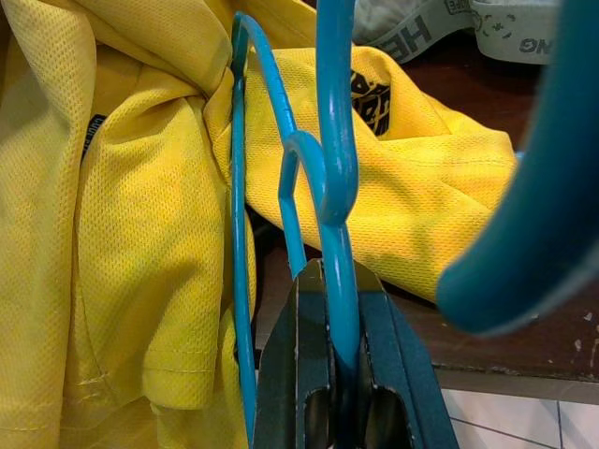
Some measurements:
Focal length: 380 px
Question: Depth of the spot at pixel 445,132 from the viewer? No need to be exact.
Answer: roughly 17 cm

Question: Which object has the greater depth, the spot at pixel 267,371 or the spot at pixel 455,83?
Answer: the spot at pixel 455,83

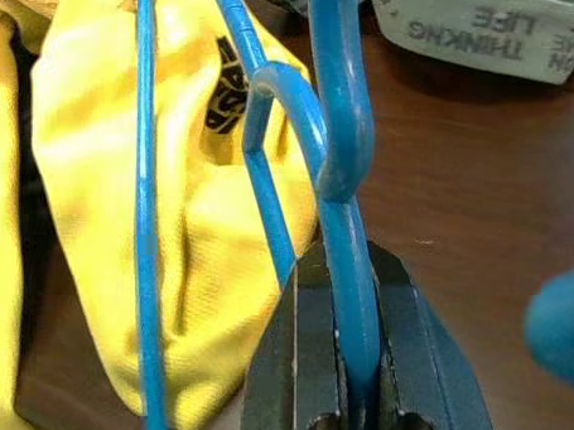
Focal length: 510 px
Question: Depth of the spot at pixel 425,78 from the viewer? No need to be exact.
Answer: roughly 22 cm

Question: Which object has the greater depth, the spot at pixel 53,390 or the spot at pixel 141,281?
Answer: the spot at pixel 53,390

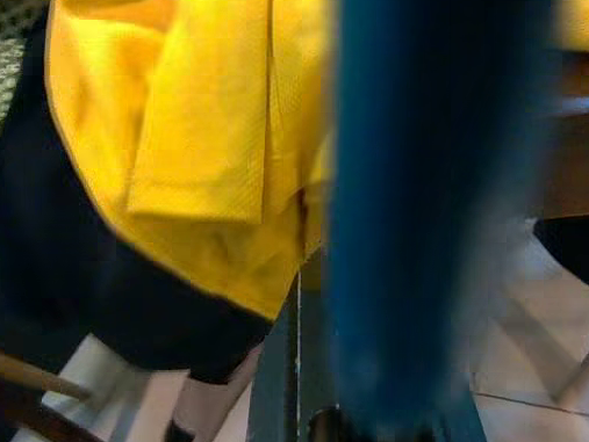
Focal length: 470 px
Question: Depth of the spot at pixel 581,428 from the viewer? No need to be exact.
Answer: roughly 66 cm

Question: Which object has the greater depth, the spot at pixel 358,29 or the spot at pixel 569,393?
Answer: the spot at pixel 569,393

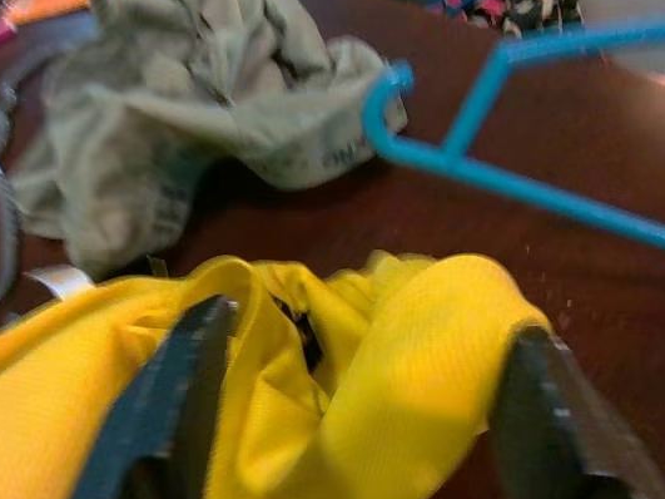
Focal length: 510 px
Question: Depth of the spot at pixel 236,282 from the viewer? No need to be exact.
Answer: roughly 15 cm

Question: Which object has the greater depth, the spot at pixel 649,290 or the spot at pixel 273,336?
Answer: the spot at pixel 649,290

